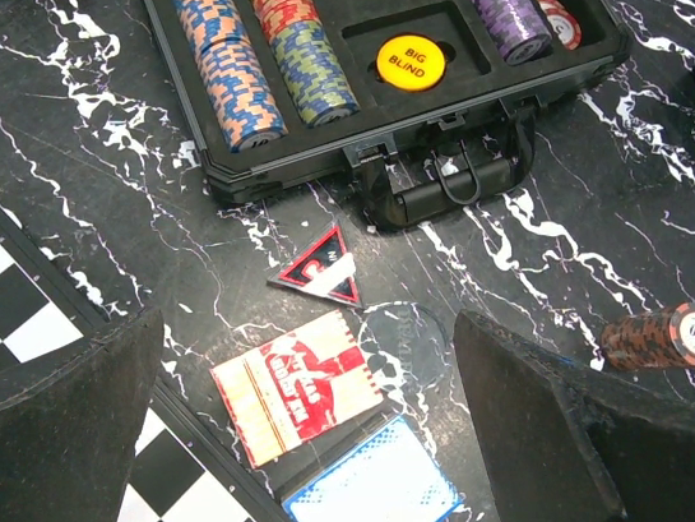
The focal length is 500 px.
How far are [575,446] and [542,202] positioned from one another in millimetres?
341

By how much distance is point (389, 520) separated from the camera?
0.30m

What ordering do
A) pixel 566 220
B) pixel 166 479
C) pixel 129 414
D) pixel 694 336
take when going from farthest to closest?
pixel 566 220 > pixel 694 336 > pixel 166 479 > pixel 129 414

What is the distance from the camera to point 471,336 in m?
0.14

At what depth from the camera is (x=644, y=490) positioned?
0.07 meters

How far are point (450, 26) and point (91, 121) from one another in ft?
0.91

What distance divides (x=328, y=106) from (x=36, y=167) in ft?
0.70

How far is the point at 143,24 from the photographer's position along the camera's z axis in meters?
0.39

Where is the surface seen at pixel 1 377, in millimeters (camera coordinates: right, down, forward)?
(-64, 21, 87)

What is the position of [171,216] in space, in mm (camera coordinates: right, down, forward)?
(-125, -32, 347)

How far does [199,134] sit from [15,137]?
151mm

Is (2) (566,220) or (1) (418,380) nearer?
(1) (418,380)

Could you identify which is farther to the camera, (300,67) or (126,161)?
(126,161)

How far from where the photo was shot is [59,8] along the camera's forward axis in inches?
14.84

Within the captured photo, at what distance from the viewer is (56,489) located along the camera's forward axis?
0.09 meters

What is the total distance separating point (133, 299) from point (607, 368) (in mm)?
339

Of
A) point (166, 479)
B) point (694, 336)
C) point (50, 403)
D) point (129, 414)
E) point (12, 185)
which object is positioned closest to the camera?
point (50, 403)

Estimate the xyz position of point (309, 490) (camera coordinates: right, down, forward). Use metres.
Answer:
(-0.023, 0.136, 0.295)

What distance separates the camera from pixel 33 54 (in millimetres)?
363

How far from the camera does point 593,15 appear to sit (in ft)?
1.28

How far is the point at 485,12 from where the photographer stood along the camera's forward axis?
1.200 feet

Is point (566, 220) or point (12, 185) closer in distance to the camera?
point (12, 185)

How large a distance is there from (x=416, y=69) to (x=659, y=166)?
0.739ft
